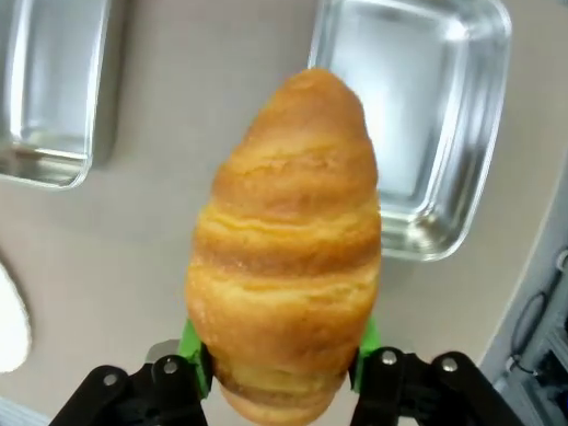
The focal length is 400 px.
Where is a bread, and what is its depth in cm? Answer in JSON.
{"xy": [286, 251], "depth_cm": 10.0}
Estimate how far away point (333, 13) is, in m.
0.254
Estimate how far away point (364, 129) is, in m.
0.107
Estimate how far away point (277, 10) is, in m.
0.264
